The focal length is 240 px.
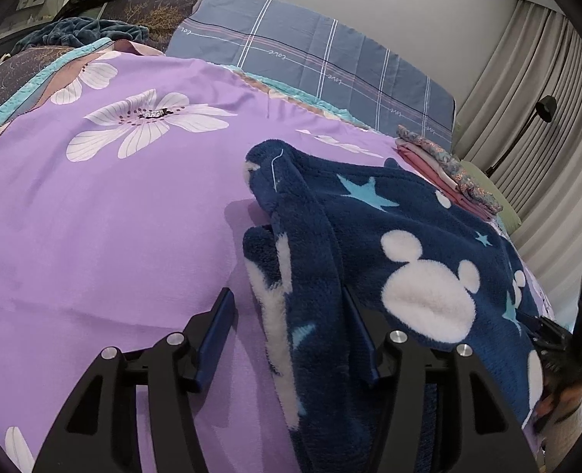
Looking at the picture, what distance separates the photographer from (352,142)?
22.79 inches

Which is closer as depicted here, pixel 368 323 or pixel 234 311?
pixel 368 323

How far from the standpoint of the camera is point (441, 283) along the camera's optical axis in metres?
0.118

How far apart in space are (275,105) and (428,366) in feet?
2.193

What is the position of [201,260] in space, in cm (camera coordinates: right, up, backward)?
(-5.1, -1.4, -12.9)

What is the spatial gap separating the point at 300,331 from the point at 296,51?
98.2cm

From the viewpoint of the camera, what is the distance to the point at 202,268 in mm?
126

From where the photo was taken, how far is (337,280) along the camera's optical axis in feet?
0.337

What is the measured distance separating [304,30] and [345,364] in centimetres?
109.5

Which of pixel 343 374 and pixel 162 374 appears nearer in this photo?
pixel 162 374

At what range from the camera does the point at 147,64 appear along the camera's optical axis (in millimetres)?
337

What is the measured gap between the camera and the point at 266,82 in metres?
0.671

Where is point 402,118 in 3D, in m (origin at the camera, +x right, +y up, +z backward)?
(0.549, 0.575, -0.973)

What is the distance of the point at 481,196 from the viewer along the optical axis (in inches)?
15.59

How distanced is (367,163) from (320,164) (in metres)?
0.201

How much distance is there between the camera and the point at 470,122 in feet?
3.936

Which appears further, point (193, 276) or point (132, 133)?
point (132, 133)

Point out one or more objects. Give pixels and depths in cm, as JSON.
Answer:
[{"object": "purple flowered bedspread", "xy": [116, 233], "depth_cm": 11.9}, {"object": "blue plaid pillow", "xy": [308, 64], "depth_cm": 74.4}, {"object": "navy fleece garment", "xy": [405, 253], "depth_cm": 13.0}, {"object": "bed", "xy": [141, 239], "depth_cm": 12.3}]
